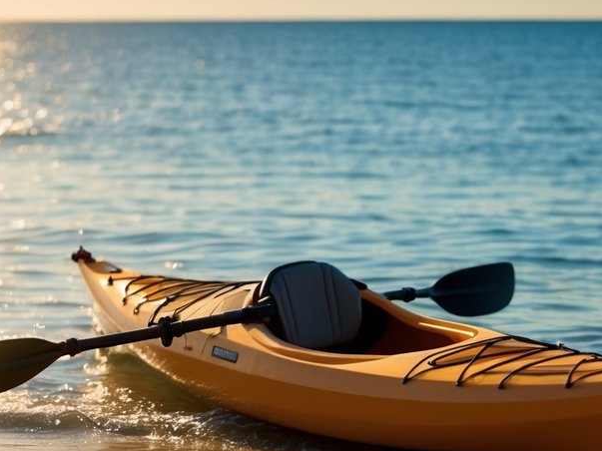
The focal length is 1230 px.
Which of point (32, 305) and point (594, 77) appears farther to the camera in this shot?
point (594, 77)

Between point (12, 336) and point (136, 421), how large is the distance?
2469 mm

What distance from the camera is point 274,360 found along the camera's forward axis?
634 cm

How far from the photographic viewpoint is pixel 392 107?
34289mm

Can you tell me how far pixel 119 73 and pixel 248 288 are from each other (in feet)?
160

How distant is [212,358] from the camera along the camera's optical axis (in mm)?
6798

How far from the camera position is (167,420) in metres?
6.95

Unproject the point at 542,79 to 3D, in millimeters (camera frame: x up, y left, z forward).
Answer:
(5840, -9614, 48571)

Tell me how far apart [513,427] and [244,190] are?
12300 millimetres

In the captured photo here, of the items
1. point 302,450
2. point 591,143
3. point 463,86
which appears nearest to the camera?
point 302,450

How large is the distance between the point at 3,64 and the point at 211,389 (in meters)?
65.5

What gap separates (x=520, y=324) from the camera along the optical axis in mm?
9245

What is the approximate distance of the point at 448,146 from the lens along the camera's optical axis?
23.8 m

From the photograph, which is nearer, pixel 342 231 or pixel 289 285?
pixel 289 285

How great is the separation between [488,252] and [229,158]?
9.73 m

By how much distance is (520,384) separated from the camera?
5.30 metres

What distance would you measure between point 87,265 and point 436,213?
7055 millimetres

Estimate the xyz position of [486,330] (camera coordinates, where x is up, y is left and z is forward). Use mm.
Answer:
(-532, -939, 6149)

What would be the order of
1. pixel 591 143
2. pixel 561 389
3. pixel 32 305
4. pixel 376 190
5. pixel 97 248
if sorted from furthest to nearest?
pixel 591 143, pixel 376 190, pixel 97 248, pixel 32 305, pixel 561 389

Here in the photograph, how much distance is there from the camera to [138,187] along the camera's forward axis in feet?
58.5

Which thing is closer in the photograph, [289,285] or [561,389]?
[561,389]

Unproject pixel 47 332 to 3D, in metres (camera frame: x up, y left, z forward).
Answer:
(-0.79, 1.84, 9.12)

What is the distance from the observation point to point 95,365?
8.30 m
